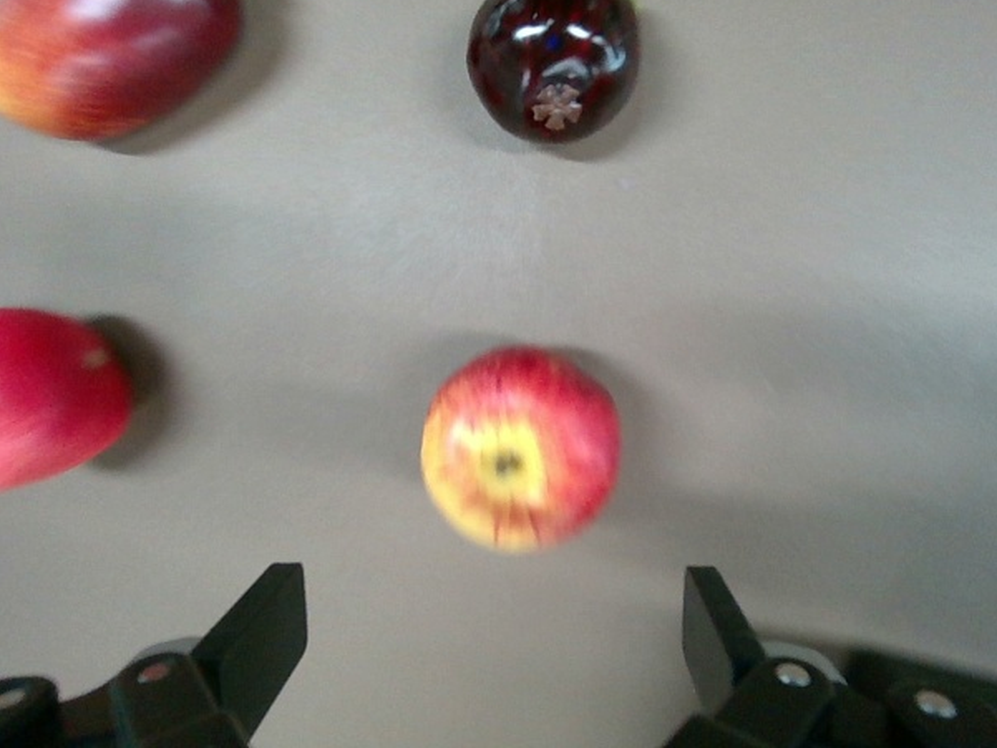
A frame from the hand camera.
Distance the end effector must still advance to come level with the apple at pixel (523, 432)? 5cm
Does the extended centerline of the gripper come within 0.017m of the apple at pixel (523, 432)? No
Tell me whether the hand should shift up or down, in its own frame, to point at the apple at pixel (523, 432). Up
